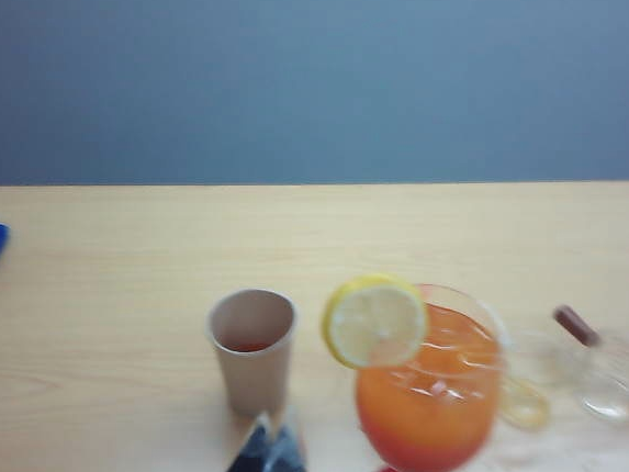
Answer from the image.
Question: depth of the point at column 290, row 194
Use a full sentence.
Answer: The depth at the point at column 290, row 194 is 760 millimetres.

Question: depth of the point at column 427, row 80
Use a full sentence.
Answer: The depth at the point at column 427, row 80 is 706 millimetres.

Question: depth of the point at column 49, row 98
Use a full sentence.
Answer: The depth at the point at column 49, row 98 is 690 millimetres.

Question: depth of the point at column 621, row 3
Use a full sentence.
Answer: The depth at the point at column 621, row 3 is 663 millimetres.

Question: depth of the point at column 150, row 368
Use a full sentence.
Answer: The depth at the point at column 150, row 368 is 479 millimetres.

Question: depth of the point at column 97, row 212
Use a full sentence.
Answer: The depth at the point at column 97, row 212 is 706 millimetres.

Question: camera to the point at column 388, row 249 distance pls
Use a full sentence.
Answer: The image puts the point at column 388, row 249 at a depth of 647 millimetres.

